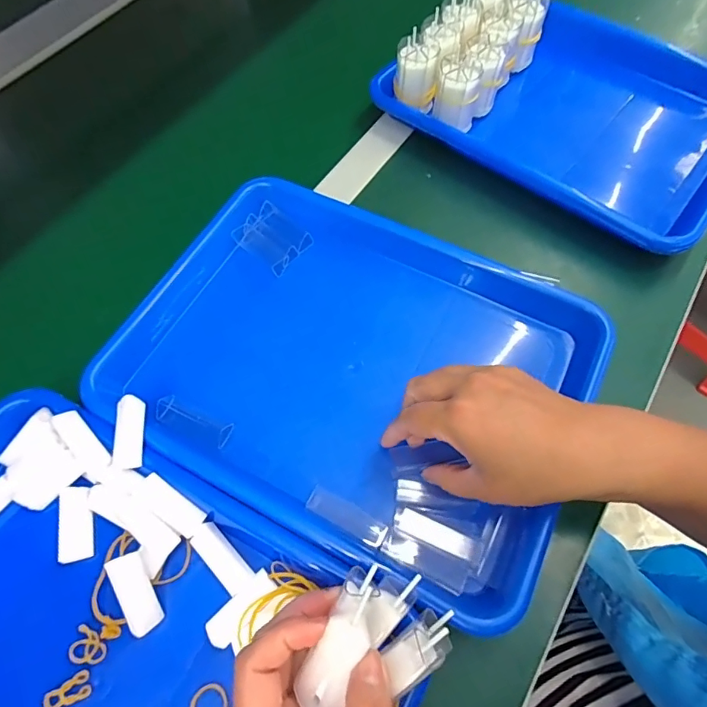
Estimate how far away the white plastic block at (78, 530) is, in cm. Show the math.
Edge pixels: (75, 486), (74, 562)
Physical size ≈ 5.0 cm
Size in pixels = √((75 − 74)² + (562 − 486)²) = 76 px
Focal length ≈ 470 px
Depth = focal length × physical size / size in pixels = 470 × 5.0 / 76 = 30.9 cm
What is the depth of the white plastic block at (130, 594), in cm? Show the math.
Edge pixels: (119, 556), (149, 631)
Physical size ≈ 4.9 cm
Size in pixels = √((149 − 119)² + (631 − 556)²) = 81 px
Depth = focal length × physical size / size in pixels = 470 × 4.9 / 81 = 28.4 cm
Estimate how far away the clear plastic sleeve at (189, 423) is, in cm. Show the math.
Edge pixels: (155, 406), (229, 439)
Physical size ≈ 5.8 cm
Size in pixels = √((229 − 155)² + (439 − 406)²) = 81 px
Depth = focal length × physical size / size in pixels = 470 × 5.8 / 81 = 33.7 cm
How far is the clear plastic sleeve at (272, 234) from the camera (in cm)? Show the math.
Edge pixels: (247, 217), (297, 257)
Physical size ≈ 5.6 cm
Size in pixels = √((297 − 247)² + (257 − 217)²) = 64 px
Depth = focal length × physical size / size in pixels = 470 × 5.6 / 64 = 41.1 cm
